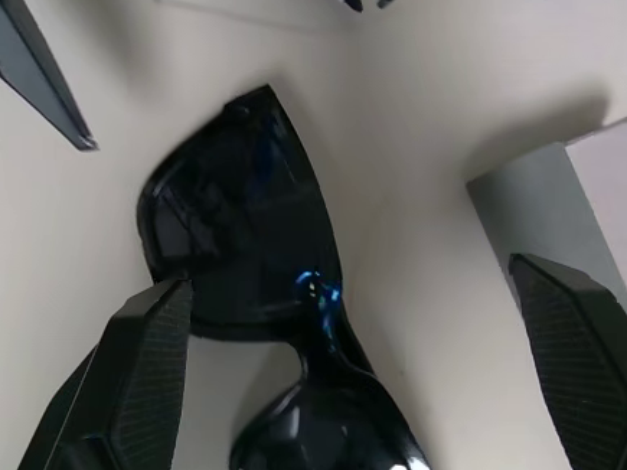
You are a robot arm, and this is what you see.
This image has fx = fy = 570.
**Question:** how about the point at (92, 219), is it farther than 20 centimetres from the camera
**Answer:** no

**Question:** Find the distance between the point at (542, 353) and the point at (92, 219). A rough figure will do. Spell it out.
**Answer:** twelve centimetres

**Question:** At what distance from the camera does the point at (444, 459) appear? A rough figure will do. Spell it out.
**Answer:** seventeen centimetres

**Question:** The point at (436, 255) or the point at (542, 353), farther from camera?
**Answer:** the point at (436, 255)

